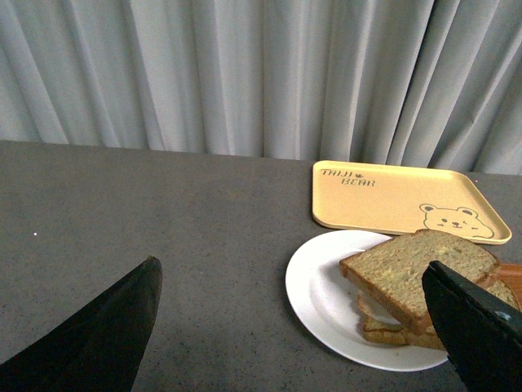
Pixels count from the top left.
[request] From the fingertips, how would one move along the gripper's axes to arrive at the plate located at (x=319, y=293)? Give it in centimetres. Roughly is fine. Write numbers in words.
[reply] Six centimetres to the right, then twenty-three centimetres down, then twenty-one centimetres forward
